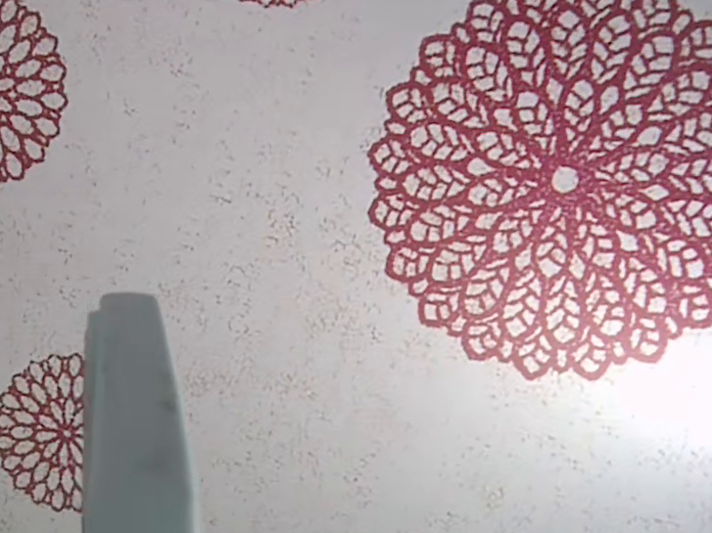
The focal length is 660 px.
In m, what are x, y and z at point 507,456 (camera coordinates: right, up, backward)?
(0.144, -0.188, -0.783)

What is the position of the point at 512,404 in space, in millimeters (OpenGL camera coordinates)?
(148, -136, -781)

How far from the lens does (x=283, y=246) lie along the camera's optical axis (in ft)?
2.37

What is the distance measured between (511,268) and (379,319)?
0.461 ft

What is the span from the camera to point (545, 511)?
795 millimetres

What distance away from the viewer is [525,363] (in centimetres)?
78.0

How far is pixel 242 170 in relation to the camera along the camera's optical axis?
709 mm

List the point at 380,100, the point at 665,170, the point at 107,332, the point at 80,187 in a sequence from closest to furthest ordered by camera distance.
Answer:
the point at 107,332, the point at 80,187, the point at 380,100, the point at 665,170

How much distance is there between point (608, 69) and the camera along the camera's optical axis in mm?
776

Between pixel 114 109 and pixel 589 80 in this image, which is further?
pixel 589 80

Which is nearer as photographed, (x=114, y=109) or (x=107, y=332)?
(x=107, y=332)

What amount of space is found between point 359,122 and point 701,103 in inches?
12.77

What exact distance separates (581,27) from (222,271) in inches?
16.62

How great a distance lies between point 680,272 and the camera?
804mm

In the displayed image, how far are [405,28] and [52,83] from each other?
14.82 inches

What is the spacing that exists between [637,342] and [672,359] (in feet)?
0.12

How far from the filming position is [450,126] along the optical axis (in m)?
0.75

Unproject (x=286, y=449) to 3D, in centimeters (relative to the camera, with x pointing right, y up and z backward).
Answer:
(-8.0, -18.9, -73.7)

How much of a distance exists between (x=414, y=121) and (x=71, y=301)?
408mm

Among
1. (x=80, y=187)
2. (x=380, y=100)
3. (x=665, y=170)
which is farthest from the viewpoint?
(x=665, y=170)

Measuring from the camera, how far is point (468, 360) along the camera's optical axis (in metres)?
0.77

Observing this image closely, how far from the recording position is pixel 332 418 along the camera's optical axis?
74.5cm
